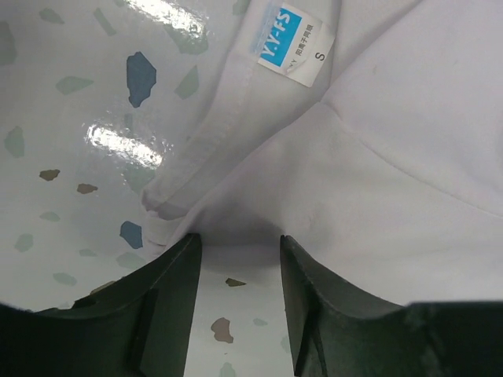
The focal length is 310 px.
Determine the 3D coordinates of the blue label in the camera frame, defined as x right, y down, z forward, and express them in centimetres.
1.3, -7.0, 12.7
